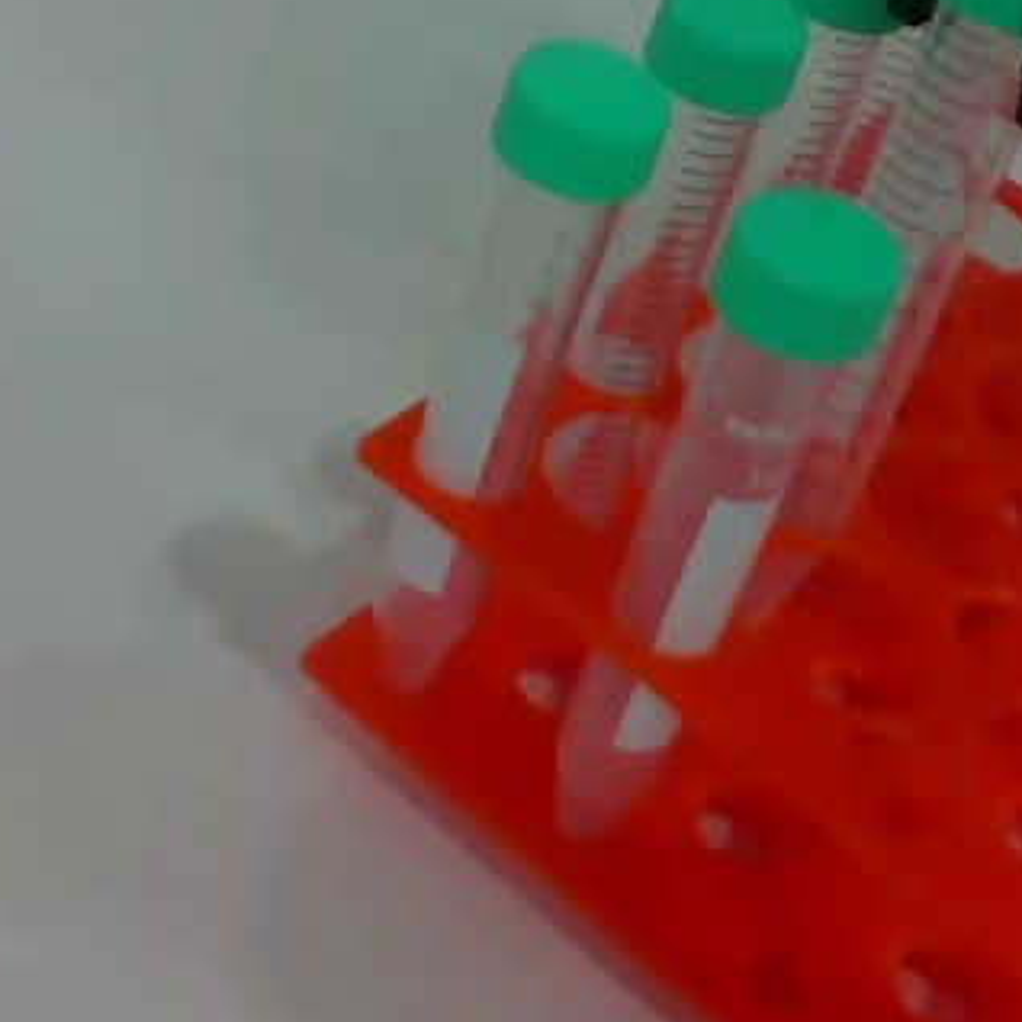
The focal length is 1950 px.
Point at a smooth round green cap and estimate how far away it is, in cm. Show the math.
Pixel: (724, 49)
Edges: (656, 16), (794, 66)
Size in the image = sqrt((794 - 656)^2 + (66 - 16)^2) = 147 px
Actual size ≈ 1.9 cm
Depth = focal length * actual size / size in the image = 1950 * 1.9 / 147 = 25.2 cm
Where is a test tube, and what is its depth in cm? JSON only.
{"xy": [580, 123], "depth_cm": 22.7}
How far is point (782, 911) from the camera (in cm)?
27.8
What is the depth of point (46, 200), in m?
0.373
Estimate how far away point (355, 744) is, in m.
0.293
